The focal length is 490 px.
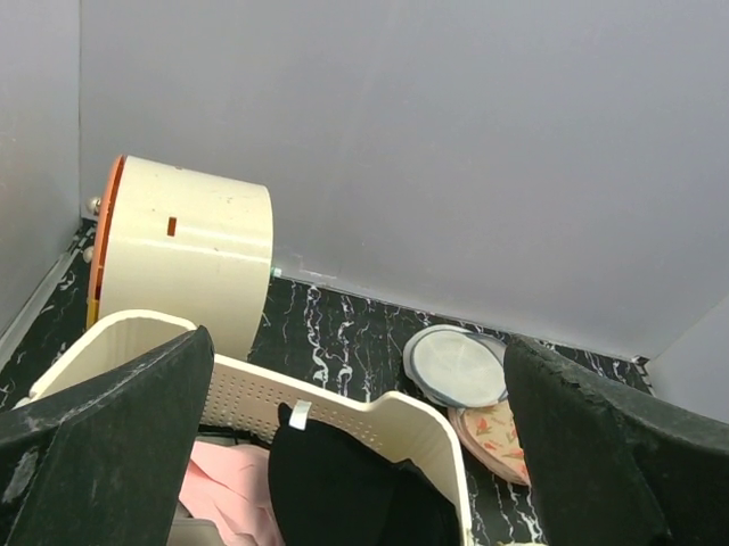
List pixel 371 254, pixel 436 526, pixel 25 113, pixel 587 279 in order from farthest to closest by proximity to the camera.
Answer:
pixel 587 279
pixel 371 254
pixel 25 113
pixel 436 526

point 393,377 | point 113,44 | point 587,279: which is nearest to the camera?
point 113,44

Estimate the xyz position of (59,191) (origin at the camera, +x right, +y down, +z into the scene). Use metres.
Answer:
(-0.443, -0.118, 0.709)

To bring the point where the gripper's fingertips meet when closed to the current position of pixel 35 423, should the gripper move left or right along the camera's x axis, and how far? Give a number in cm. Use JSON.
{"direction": "left", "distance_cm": 4.9}

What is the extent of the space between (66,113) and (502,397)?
2.455 ft

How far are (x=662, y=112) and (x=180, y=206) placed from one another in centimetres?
70.8

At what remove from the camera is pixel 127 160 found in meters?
0.55

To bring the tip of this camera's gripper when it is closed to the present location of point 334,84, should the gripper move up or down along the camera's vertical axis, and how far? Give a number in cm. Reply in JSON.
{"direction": "up", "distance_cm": 28.8}

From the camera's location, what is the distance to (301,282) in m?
0.88

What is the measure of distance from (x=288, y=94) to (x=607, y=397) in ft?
2.28

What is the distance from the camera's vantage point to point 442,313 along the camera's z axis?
3.153ft

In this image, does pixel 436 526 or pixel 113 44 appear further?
pixel 113 44

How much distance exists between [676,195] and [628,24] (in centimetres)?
31.6

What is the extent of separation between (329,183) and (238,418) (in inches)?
15.99

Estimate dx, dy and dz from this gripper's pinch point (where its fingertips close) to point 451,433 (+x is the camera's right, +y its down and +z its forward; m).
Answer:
(0.089, 0.140, 0.338)

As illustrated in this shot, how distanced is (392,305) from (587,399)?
830 mm

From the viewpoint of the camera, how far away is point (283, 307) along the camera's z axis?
2.683 feet

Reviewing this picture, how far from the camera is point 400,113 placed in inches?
28.84

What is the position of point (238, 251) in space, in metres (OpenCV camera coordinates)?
(-0.134, -0.022, 0.526)

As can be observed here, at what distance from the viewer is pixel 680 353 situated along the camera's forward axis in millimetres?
1032

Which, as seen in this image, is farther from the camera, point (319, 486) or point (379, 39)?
point (379, 39)

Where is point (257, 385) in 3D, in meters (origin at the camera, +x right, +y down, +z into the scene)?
(-0.110, 0.116, 0.508)

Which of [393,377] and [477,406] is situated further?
[393,377]

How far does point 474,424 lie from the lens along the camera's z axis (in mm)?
737

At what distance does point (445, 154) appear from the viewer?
0.78 m

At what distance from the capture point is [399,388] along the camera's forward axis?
2.536ft

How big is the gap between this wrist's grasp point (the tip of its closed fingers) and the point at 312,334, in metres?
0.66
